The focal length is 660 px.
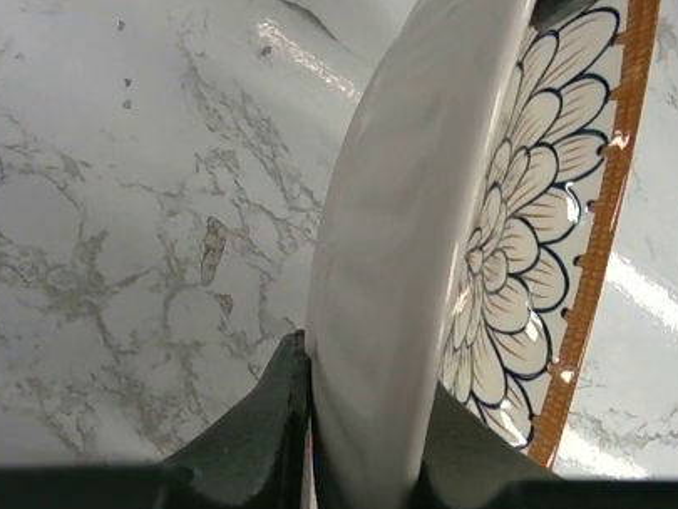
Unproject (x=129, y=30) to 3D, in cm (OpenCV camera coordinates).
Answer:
(-8.1, -8.7, 25.9)

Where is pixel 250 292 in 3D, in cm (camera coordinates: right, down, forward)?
(-3.5, 1.5, 26.4)

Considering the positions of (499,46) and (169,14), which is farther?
(169,14)

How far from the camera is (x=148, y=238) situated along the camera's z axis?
0.250 m

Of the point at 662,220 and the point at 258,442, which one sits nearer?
the point at 258,442

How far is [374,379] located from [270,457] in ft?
0.052

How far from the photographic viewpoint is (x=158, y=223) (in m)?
0.252

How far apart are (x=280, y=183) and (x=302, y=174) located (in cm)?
1.1

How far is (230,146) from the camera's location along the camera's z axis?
0.269 m

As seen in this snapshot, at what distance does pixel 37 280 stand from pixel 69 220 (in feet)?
0.079

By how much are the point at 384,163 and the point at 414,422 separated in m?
0.036

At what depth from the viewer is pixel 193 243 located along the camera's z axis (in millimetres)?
257

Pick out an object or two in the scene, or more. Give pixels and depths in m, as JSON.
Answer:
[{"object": "pale underside", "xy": [404, 250], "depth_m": 0.078}]

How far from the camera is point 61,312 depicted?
0.233 meters

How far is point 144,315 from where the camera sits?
245 millimetres

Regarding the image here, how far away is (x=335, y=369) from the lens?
9.4cm

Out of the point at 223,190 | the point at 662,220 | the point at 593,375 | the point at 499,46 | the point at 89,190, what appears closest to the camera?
the point at 499,46

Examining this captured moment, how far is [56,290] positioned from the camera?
233 mm
